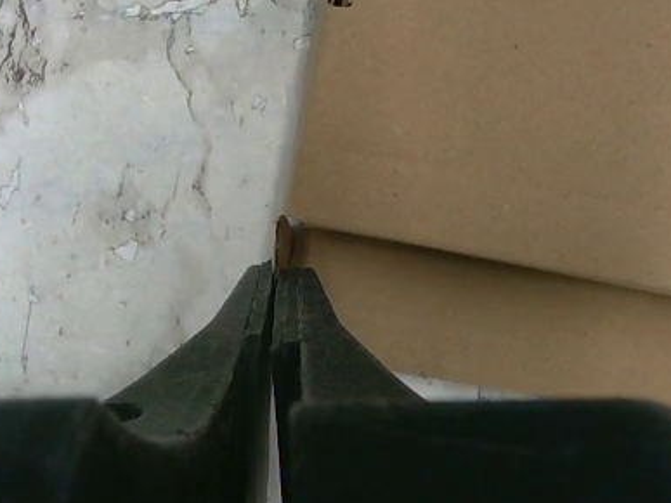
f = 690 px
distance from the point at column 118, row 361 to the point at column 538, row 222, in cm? Roughly 10.1 centimeters in a straight line.
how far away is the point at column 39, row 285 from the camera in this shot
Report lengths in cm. About 16.0 centimeters.
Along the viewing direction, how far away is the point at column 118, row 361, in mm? It's about 164 millimeters away.
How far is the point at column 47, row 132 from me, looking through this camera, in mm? Roughly 155 millimeters.
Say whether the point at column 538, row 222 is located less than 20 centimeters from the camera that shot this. Yep.
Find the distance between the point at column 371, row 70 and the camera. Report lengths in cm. Close to 13.5 centimeters.
